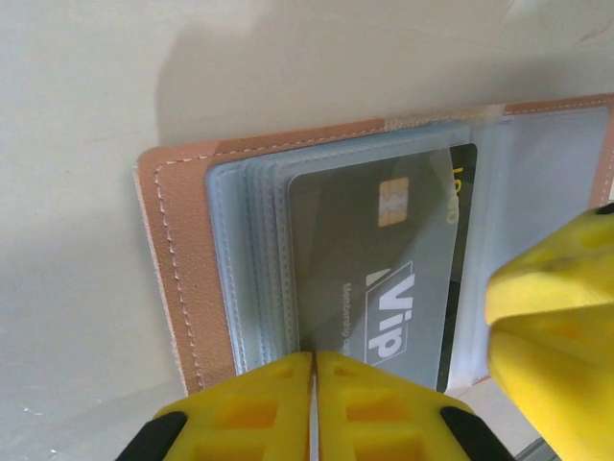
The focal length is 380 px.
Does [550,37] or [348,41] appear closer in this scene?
[348,41]

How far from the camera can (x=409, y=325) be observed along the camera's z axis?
0.110 meters

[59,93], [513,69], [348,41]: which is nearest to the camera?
[59,93]

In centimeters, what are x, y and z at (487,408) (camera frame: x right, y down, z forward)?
(8.6, 8.5, 17.9)

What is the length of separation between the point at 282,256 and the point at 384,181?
0.030 m

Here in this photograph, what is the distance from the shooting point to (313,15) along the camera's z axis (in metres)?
0.079

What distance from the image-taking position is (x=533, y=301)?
0.089 m

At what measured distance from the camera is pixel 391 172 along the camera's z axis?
89mm

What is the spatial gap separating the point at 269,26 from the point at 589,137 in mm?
126

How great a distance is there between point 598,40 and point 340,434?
0.155 meters

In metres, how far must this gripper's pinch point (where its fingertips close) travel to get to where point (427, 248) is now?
0.044

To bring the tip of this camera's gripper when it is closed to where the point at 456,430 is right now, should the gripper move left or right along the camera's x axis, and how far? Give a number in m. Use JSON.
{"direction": "right", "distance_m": 0.021}

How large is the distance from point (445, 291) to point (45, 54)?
0.364 ft

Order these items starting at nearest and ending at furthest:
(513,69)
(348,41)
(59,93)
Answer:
(59,93) → (348,41) → (513,69)

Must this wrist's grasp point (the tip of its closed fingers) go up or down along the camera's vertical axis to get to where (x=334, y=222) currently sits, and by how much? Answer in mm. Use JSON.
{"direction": "up", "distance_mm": 37}

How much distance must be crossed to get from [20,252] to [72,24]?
1.58 inches

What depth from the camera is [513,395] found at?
0.073 metres

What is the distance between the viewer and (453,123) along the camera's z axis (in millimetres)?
101

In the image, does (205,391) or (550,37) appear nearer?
(205,391)

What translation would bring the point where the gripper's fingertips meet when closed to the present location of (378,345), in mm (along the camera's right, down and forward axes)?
(18, -3, 12)

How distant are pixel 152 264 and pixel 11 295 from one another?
25 millimetres

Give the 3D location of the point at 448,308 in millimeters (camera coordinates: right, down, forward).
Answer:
(44, 25, 119)

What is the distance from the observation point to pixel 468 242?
11.7 centimetres

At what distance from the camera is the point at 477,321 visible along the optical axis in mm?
132

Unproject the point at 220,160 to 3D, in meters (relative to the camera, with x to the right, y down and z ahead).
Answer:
(-0.018, -0.014, 0.076)

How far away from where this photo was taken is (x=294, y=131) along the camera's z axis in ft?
0.279

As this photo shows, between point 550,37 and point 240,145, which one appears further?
point 550,37
